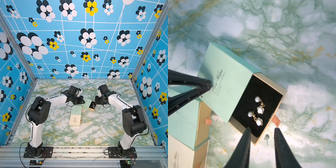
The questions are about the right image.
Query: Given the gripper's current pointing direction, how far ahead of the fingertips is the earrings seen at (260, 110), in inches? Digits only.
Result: 1.9
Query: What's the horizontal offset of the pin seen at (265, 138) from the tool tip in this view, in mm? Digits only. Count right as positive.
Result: 10
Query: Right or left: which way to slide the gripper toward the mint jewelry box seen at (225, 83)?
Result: left
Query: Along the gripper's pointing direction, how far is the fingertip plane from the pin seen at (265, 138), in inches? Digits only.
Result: 1.8
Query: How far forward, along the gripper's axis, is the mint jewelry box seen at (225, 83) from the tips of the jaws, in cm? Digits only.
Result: 7.2
